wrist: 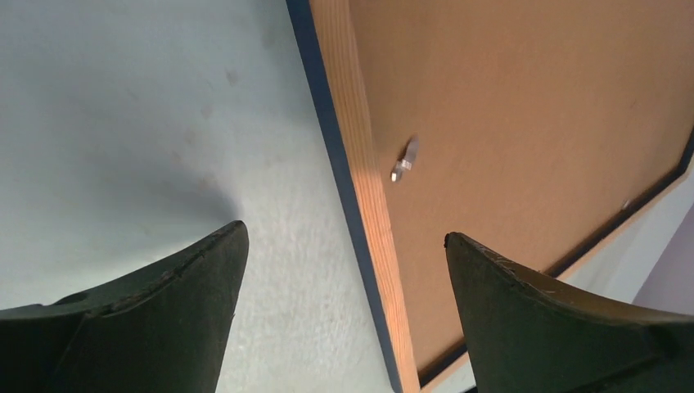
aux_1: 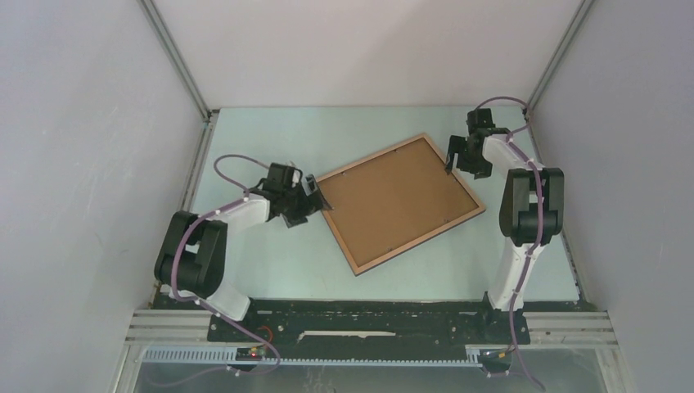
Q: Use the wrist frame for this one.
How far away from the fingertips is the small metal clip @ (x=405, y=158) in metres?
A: It's 0.055 m.
